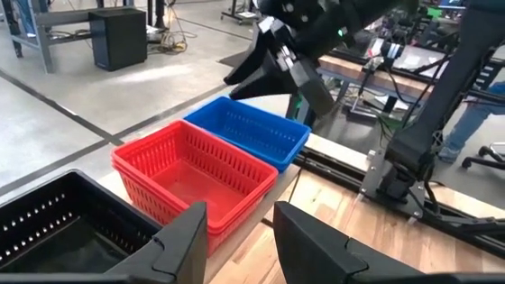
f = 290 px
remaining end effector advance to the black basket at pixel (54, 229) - 15.9 centimetres
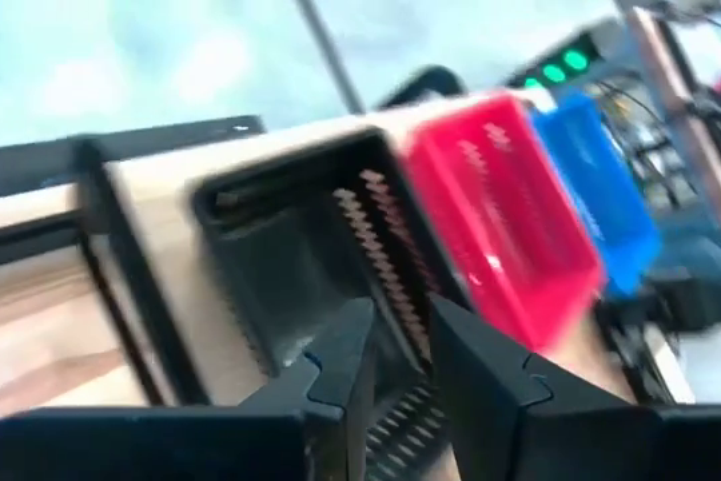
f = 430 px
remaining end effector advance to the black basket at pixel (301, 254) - 13.3 centimetres
